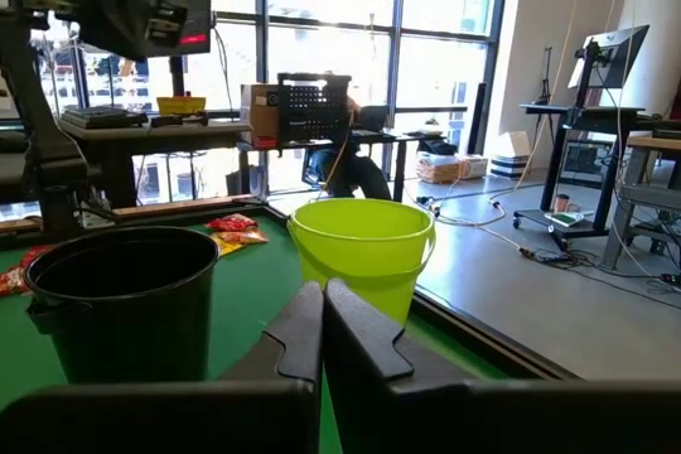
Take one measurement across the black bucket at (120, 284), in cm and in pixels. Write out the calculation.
Actual size: about 12.3 cm
Opposite edges: (30, 305), (208, 305)
Apparent size = 208 - 30 = 178 px
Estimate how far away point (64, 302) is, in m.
0.267
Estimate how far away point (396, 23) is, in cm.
387.6
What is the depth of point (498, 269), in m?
2.607
